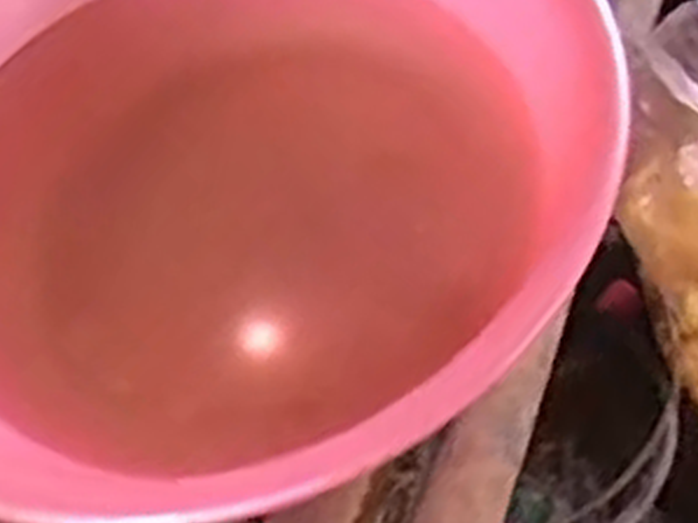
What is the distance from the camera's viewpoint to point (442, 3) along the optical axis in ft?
2.64

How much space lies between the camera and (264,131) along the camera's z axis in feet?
2.64

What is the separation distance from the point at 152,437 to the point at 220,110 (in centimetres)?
18.8

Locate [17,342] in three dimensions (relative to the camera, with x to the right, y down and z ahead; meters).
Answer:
(-0.160, 0.038, 0.733)

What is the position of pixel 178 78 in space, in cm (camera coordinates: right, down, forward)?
(-9.4, -10.5, 79.9)

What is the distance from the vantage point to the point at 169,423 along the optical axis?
0.74 m

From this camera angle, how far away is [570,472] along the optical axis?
1.66 metres

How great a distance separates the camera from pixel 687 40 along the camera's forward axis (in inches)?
47.25

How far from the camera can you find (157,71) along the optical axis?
797 mm

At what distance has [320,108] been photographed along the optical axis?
807mm

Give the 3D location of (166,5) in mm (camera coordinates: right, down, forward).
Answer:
(-102, -147, 804)

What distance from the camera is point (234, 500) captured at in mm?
603

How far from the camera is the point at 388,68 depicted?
0.81 metres

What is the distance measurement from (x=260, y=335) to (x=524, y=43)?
21.8 centimetres
